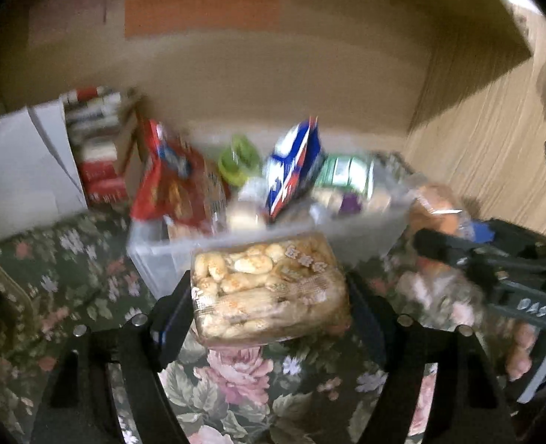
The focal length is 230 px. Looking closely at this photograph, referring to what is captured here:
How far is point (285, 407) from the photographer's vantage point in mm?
121

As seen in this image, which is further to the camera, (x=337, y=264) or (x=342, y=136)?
(x=342, y=136)

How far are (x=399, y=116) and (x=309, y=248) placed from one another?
414 millimetres

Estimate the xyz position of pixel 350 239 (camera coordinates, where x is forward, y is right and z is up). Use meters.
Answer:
(0.184, 0.065, -0.015)

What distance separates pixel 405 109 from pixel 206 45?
15.00 inches

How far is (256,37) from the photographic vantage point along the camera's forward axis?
226 mm

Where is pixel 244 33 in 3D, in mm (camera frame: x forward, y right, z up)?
(218, -36, 240)

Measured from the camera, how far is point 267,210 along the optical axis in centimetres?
19.7

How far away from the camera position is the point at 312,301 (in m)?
0.095

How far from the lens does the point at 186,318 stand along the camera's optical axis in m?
0.086

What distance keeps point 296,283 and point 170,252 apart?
0.256ft

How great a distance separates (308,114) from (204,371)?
1.178ft

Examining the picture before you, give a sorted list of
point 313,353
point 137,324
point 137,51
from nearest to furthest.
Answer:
point 137,324
point 313,353
point 137,51

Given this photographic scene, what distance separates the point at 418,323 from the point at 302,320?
0.160 feet

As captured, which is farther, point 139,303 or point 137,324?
point 139,303

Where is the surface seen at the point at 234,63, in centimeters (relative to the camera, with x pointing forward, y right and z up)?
(24.8, -5.1, 20.8)

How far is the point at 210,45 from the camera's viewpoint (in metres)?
0.219

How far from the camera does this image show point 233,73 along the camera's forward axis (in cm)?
25.7

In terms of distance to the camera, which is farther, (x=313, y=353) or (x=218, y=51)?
(x=218, y=51)

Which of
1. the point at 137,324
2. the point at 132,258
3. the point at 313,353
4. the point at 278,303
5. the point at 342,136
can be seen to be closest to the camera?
the point at 137,324

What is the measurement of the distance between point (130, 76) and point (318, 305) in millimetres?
327

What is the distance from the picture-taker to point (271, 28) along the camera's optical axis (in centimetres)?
22.1

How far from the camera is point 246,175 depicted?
0.742 feet
